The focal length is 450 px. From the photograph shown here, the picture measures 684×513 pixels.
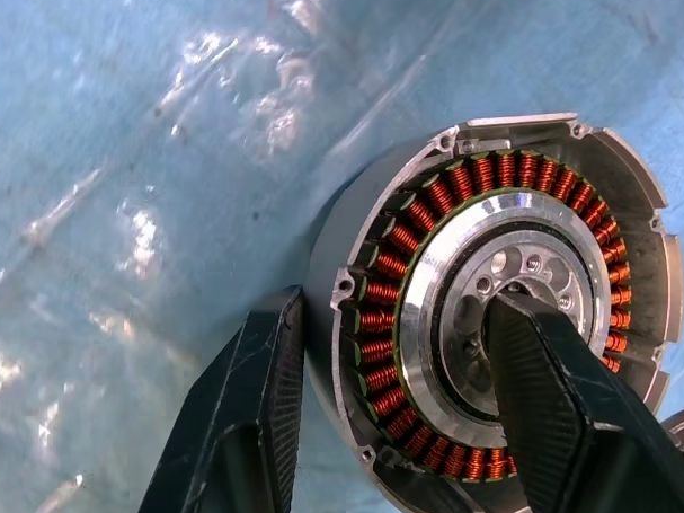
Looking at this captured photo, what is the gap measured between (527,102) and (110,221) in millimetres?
110

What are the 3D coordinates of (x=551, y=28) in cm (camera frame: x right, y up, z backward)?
(5.9, 6.4, -12.3)

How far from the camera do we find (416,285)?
0.310ft

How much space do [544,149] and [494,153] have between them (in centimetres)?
2.2

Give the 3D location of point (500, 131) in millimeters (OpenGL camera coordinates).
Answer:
(37, 29, -104)

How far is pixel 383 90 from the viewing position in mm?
108

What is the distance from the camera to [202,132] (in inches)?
3.76

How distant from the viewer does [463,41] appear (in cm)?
11.4

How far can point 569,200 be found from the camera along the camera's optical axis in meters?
0.106

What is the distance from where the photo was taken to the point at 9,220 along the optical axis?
0.280 ft

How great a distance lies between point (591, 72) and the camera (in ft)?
0.425

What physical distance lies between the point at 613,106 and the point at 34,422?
0.174 m

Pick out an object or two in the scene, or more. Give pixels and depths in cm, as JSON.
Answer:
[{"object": "housing", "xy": [442, 288], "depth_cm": 9.6}]

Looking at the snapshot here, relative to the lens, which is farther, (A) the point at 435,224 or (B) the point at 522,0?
(B) the point at 522,0

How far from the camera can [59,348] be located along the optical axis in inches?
3.62

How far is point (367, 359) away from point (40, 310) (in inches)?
2.68

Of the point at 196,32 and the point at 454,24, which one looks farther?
the point at 454,24
